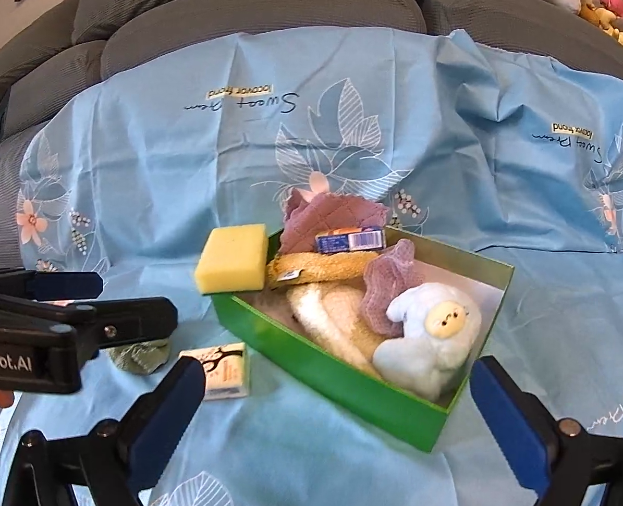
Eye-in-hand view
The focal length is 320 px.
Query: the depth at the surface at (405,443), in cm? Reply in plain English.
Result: The camera is separated from the surface at (405,443) by 21.6 centimetres.
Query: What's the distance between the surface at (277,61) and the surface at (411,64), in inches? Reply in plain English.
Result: The distance from the surface at (277,61) to the surface at (411,64) is 7.4 inches.
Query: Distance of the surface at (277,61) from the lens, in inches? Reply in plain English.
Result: The surface at (277,61) has a depth from the camera of 15.7 inches.
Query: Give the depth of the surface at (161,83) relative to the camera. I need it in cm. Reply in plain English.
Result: In camera coordinates, the surface at (161,83) has a depth of 41.8 centimetres.
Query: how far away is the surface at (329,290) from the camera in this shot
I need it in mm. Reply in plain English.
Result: The depth of the surface at (329,290) is 284 millimetres.
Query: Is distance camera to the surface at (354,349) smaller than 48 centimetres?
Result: yep
